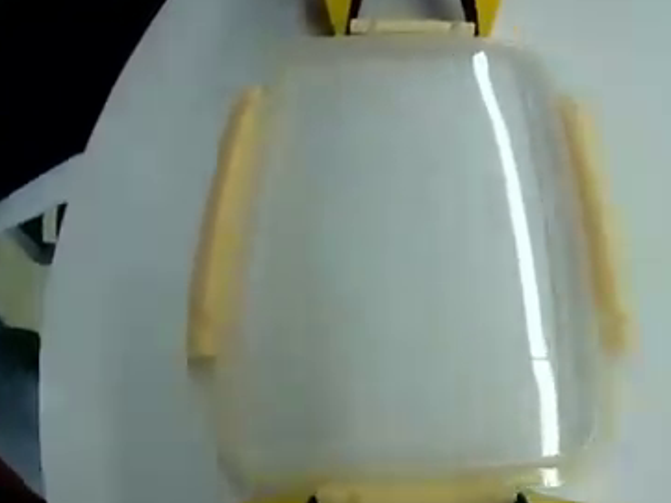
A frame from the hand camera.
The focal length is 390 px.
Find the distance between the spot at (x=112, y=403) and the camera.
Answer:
The distance from the camera to the spot at (x=112, y=403) is 13.6 centimetres.
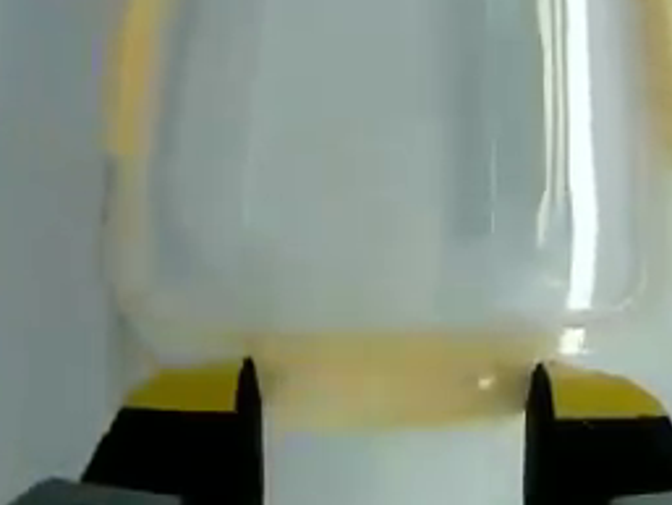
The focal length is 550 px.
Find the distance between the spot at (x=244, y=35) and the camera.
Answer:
The distance from the camera to the spot at (x=244, y=35) is 17.8 centimetres.
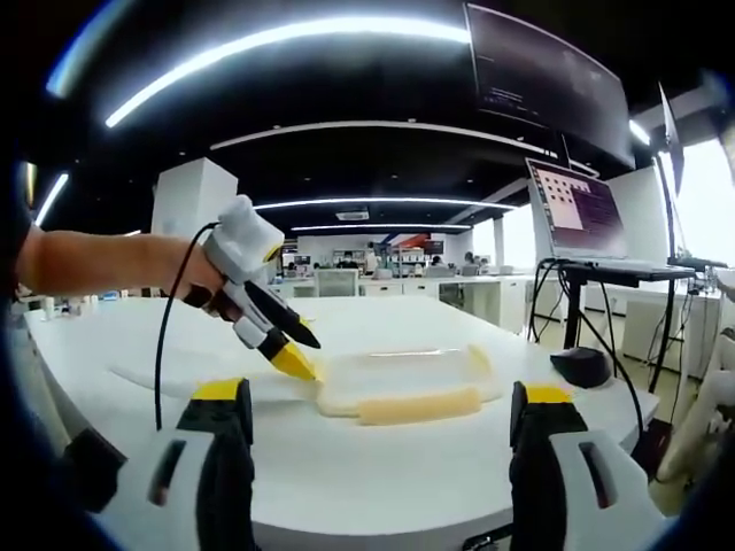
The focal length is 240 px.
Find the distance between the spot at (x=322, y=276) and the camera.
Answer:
The distance from the camera to the spot at (x=322, y=276) is 234.4 centimetres.
